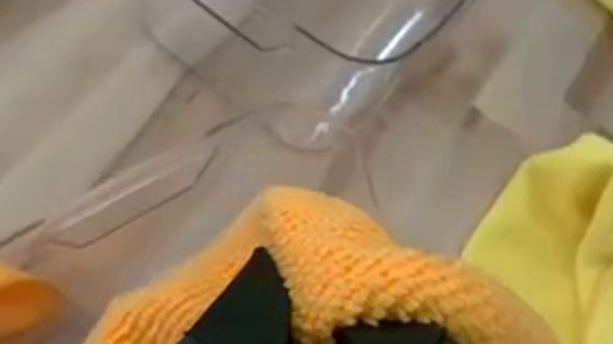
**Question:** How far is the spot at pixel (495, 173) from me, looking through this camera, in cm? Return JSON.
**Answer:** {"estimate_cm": 42.3}

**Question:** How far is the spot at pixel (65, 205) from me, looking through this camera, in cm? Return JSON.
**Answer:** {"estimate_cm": 35.4}

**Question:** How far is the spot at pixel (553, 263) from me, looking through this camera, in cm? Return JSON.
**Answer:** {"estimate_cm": 38.9}

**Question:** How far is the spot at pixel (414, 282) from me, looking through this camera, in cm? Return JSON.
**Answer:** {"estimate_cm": 8.5}

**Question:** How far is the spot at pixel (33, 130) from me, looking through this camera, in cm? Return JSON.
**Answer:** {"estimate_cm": 36.7}

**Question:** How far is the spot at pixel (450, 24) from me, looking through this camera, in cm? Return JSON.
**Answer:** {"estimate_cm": 46.6}

